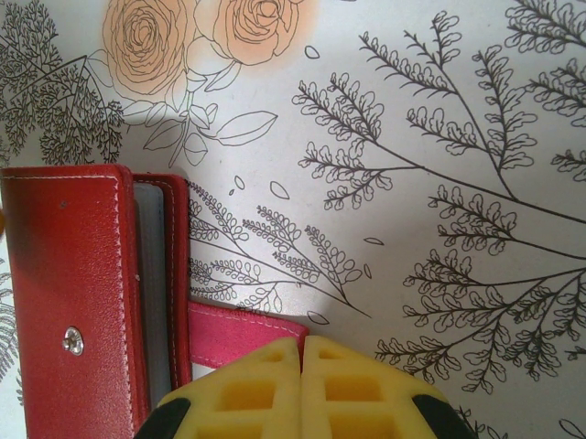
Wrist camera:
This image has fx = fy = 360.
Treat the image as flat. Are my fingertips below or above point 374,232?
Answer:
below
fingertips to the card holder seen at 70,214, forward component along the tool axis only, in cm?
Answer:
approx. 2.0 cm
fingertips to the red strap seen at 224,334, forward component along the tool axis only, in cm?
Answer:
approx. 1.6 cm
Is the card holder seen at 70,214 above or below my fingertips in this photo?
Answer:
above
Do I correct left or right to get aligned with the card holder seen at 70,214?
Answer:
left
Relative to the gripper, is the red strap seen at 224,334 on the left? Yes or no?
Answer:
yes
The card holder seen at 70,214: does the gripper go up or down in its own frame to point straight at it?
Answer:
up
